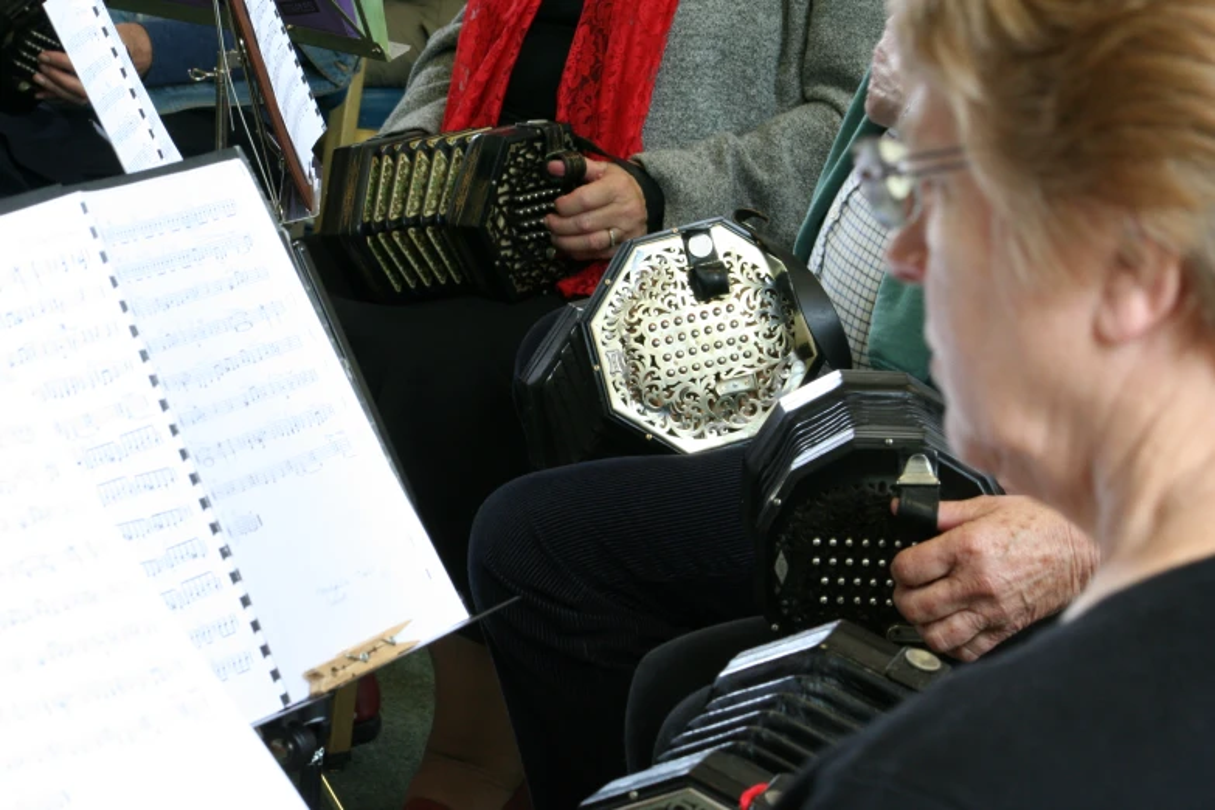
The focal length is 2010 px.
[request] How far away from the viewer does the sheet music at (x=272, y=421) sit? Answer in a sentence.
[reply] The camera is separated from the sheet music at (x=272, y=421) by 1.24 m.
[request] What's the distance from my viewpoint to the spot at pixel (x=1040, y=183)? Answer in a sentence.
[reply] The range from the camera to the spot at pixel (x=1040, y=183) is 0.91 m.
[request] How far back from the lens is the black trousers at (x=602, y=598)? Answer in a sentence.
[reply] Looking through the camera, the black trousers at (x=602, y=598) are about 1.54 m away.
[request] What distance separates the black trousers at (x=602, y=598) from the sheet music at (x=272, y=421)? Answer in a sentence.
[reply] The sheet music at (x=272, y=421) lies at a distance from the black trousers at (x=602, y=598) of about 0.39 m.
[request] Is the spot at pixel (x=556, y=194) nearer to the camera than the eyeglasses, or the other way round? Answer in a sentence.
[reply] Between the spot at pixel (x=556, y=194) and the eyeglasses, the nearer to the camera turns out to be the eyeglasses.
